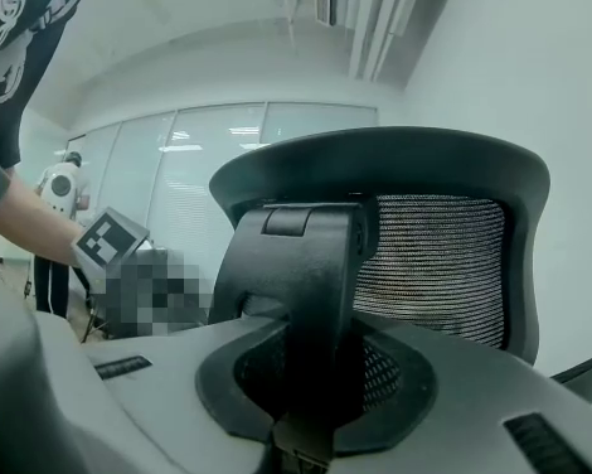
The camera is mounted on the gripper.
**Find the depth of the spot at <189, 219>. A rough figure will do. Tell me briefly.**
Maybe 1.6 m.

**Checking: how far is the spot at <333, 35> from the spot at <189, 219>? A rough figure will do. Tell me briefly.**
It comes to 2.5 m.

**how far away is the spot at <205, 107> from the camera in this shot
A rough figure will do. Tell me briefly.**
It's 1.6 m away.

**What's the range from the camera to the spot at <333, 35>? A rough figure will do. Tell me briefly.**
Around 1.4 m.

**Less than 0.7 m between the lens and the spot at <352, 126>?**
No.

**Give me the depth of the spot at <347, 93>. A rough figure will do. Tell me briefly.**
1.5 m, roughly.

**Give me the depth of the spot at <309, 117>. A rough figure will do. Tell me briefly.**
1.5 m from the camera.

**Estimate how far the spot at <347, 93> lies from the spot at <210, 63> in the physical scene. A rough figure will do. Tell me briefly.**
I get 1.7 m.

